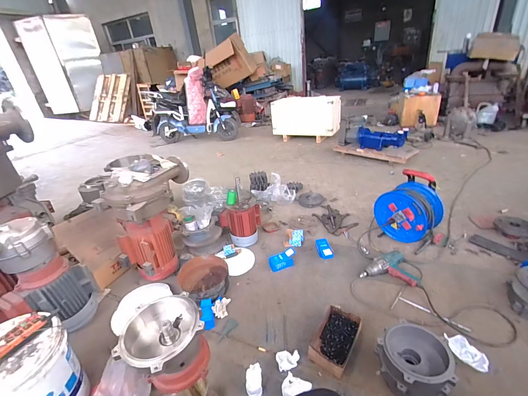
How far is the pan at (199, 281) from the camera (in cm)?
134.4
